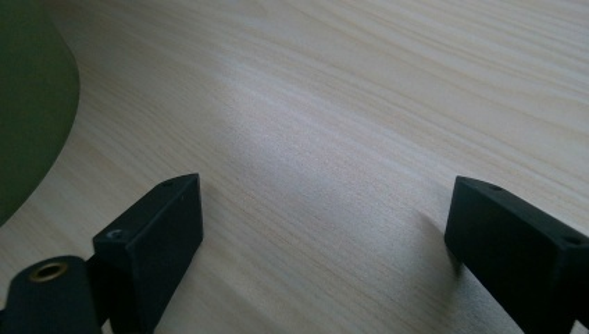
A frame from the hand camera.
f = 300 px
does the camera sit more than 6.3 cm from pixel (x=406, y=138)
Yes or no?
Yes
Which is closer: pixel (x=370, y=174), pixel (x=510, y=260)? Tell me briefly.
pixel (x=510, y=260)
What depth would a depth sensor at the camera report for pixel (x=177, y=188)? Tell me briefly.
Estimated at 7.8 cm.
